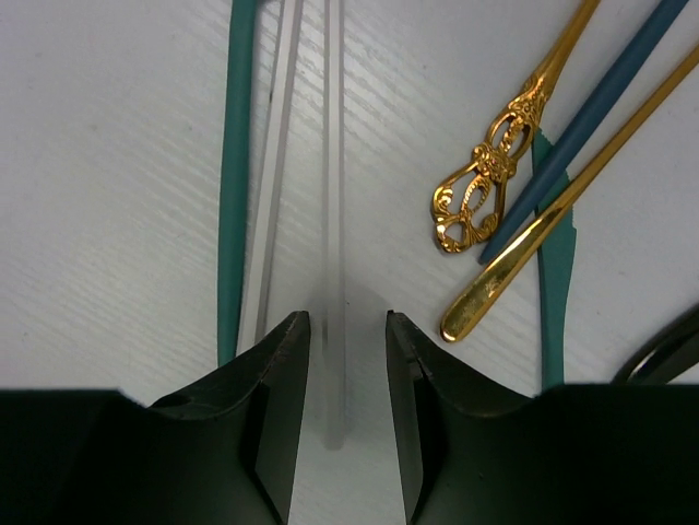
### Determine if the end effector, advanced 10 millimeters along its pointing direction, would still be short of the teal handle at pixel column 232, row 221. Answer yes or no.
Yes.

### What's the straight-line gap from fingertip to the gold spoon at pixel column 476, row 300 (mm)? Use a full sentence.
Distance from the claw tips to the gold spoon at pixel column 476, row 300 is estimated at 47 millimeters.

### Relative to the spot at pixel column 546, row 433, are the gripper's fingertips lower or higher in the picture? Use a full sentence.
In the picture, the gripper's fingertips appear higher than the spot at pixel column 546, row 433.

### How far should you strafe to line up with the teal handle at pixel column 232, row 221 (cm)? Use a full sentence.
I need to move sideways to line up with the teal handle at pixel column 232, row 221, and the move is 4 centimeters to the left.

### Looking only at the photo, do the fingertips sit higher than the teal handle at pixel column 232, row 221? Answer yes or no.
No.

